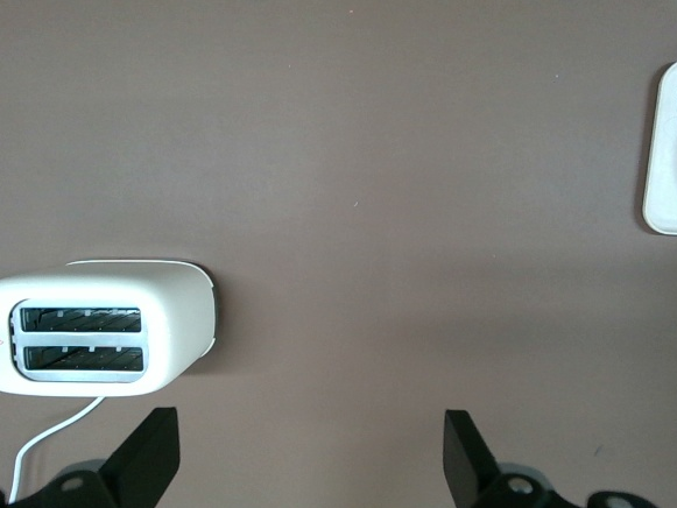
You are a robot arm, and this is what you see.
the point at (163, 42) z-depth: 59 cm.
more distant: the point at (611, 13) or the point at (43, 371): The point at (611, 13).
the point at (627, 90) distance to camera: 58 cm.
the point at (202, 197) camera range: 61 cm.
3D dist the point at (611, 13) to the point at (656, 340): 43 cm.
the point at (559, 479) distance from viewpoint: 62 cm.
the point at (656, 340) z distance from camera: 60 cm.
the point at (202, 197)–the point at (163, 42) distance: 21 cm.
